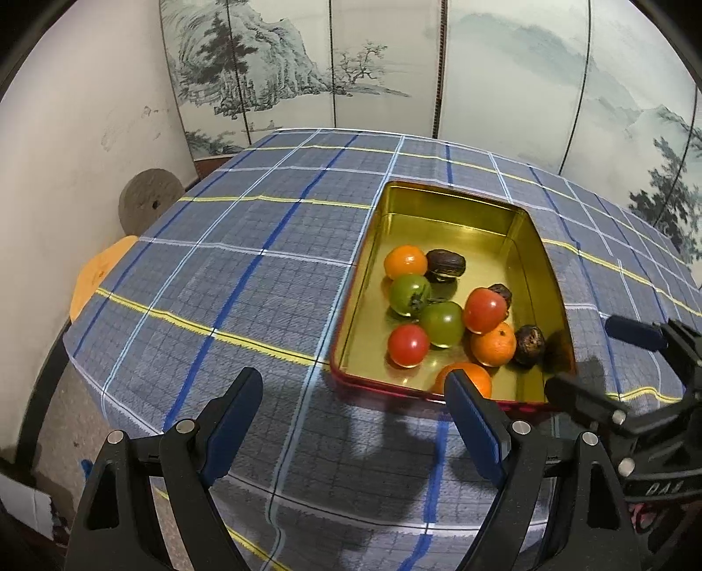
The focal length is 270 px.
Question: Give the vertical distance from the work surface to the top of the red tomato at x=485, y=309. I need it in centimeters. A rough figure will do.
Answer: Roughly 5cm

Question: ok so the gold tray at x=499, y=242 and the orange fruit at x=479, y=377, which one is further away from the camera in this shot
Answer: The gold tray

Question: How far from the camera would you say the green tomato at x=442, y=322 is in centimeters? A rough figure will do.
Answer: Roughly 19cm

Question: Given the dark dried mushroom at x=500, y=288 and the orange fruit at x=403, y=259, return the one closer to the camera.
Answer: The dark dried mushroom

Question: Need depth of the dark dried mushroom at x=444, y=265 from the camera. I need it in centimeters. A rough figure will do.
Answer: Roughly 23cm

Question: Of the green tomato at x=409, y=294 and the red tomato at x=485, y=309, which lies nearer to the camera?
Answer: The red tomato

